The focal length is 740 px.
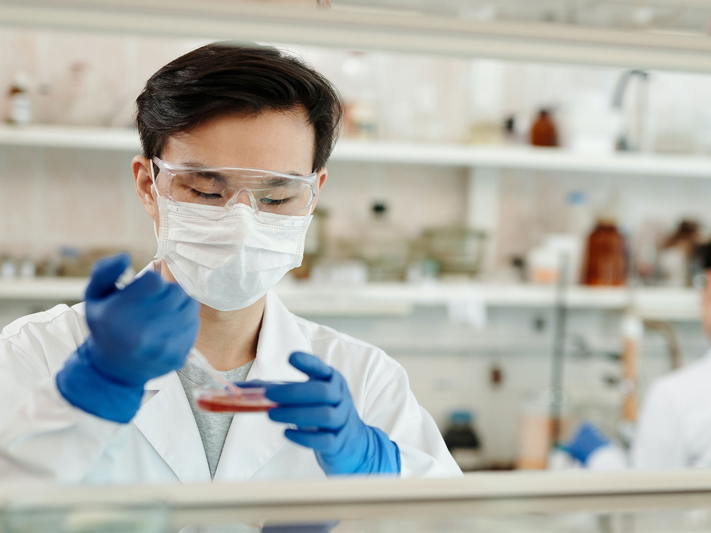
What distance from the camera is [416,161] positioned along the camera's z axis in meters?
2.62

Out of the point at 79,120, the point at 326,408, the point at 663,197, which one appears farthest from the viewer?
the point at 663,197

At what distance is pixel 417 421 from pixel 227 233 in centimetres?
36

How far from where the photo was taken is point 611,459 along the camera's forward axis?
6.74ft

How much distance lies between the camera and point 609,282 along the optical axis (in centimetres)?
277

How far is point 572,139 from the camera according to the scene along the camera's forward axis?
2.68 meters

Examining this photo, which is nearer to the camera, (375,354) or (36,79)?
(375,354)

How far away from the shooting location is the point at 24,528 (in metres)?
0.45

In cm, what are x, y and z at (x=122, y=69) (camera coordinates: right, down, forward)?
(-80, -68, 260)

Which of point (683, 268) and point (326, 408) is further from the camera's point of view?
point (683, 268)

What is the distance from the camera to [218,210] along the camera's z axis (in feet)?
3.02

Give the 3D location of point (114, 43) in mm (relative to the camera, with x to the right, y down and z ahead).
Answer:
(-826, -768, 2601)

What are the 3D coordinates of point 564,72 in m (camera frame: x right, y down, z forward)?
(0.82, -0.76, 2.86)

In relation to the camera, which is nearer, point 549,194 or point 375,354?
point 375,354

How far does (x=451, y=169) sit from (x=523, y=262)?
1.48 feet

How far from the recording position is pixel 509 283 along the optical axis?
275cm

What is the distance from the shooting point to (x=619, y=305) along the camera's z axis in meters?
2.77

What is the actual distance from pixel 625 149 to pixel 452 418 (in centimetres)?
121

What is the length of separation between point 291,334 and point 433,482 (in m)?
0.57

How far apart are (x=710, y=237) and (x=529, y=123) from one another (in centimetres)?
92

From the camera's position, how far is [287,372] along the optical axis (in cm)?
102

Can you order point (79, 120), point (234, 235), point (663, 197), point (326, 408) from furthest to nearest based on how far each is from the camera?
1. point (663, 197)
2. point (79, 120)
3. point (234, 235)
4. point (326, 408)

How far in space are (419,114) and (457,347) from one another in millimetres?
893
